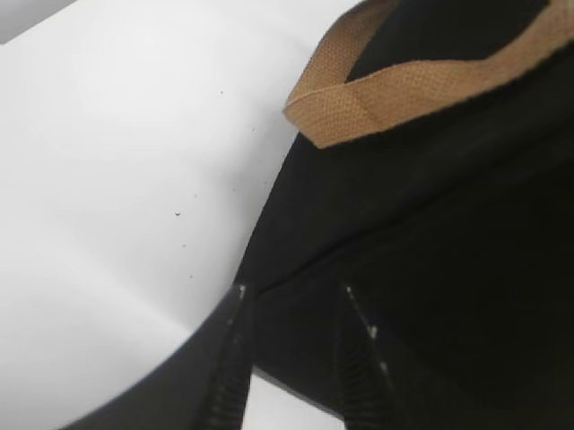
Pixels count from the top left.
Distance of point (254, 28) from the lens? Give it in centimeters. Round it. Approximately 34 cm.
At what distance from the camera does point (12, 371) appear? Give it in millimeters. Approximately 154 mm.
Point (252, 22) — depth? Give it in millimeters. Approximately 340 mm.
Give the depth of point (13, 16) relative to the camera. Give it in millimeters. Approximately 273 mm.
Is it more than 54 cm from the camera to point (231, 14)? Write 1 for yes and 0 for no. 0
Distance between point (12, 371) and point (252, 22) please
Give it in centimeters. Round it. Approximately 28 cm.
